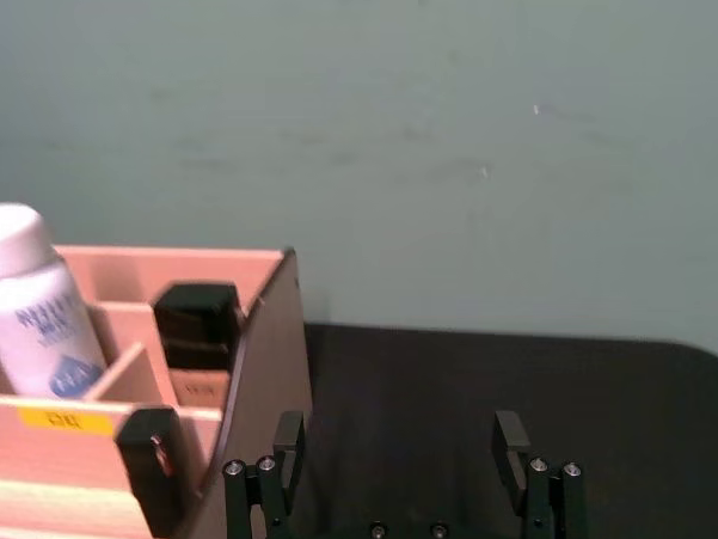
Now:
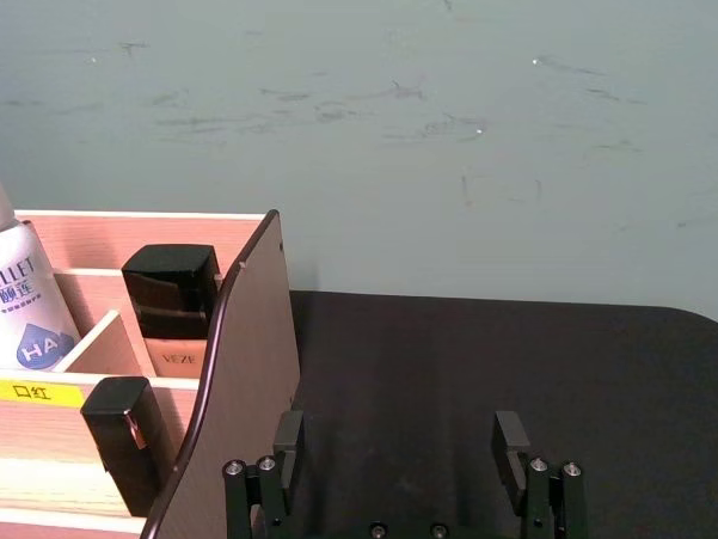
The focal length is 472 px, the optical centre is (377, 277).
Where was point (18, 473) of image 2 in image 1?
[45, 498]
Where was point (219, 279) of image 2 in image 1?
[238, 312]
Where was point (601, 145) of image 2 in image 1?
[602, 186]
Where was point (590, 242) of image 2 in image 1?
[594, 277]
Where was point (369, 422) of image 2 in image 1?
[379, 453]
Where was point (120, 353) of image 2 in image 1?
[144, 383]
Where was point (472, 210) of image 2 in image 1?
[479, 247]
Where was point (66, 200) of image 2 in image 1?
[92, 234]
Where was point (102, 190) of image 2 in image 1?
[126, 225]
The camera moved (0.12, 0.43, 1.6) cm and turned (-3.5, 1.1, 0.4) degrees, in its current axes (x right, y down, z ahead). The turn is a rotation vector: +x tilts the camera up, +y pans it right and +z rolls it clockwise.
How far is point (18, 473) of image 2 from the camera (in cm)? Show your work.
In image 1: (45, 498)
Lens distortion: small
Without the rotation = (45, 498) rotated by (3.5, -1.1, -0.4) degrees = (42, 469)
Shift in x = 42 − 18 = 24 px
Pixels from centre = 42 − 377 = -335 px
Depth = (focal length × move right − pixels from centre × move ahead) / shift = (472 × 0.12 − (-335) × 1.6) / 24 = (56.64 − (-536)) / 24 = 592.64 / 24 = 24.7 cm
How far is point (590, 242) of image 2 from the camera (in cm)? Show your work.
In image 1: (594, 277)
Lens distortion: small
Without the rotation = (594, 277) rotated by (3.5, -1.1, -0.4) degrees = (583, 247)
Shift in x = 583 − 590 = -7 px, too small to triangulate
Estimated depth ≈ 41.9 cm
